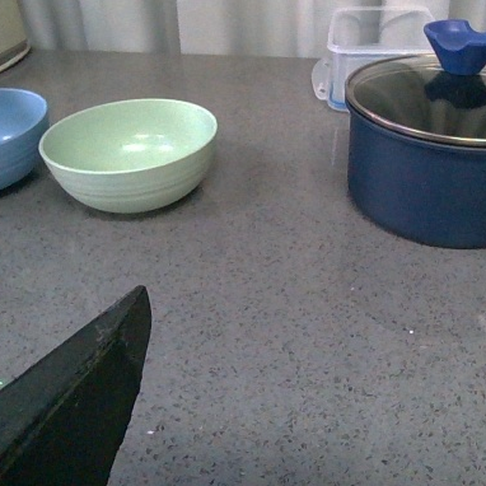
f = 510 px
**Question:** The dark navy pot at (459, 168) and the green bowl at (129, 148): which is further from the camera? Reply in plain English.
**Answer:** Of the dark navy pot at (459, 168) and the green bowl at (129, 148), the one sitting further away is the green bowl.

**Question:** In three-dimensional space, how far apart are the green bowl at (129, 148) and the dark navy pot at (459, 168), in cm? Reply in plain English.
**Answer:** Measured in 3D, the distance from the green bowl at (129, 148) to the dark navy pot at (459, 168) is 29.2 cm.

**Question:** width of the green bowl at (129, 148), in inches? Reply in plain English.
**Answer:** To fit around the green bowl at (129, 148), the fingers should spread 4.6 in.

